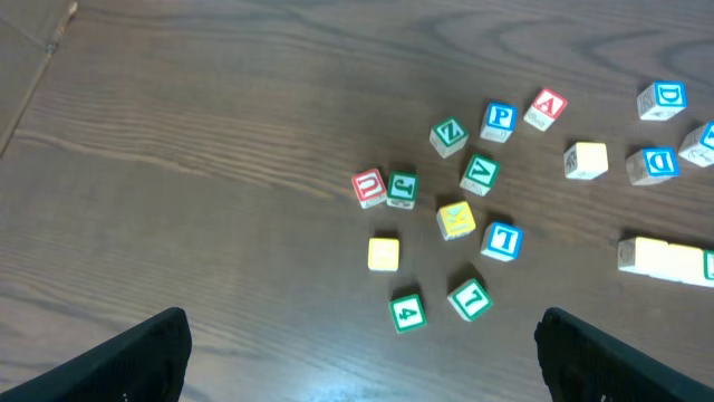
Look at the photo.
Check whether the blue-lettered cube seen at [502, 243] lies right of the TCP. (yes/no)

Yes.

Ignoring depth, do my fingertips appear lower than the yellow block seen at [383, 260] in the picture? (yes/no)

Yes.

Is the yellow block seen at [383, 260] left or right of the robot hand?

Right.

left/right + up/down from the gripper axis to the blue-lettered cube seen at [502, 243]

14cm right / 13cm down.

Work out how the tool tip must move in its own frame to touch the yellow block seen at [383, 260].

2cm right / 15cm down / 23cm forward.

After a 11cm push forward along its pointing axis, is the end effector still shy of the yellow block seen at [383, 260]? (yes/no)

Yes.

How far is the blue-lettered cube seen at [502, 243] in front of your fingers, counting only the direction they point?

24cm.

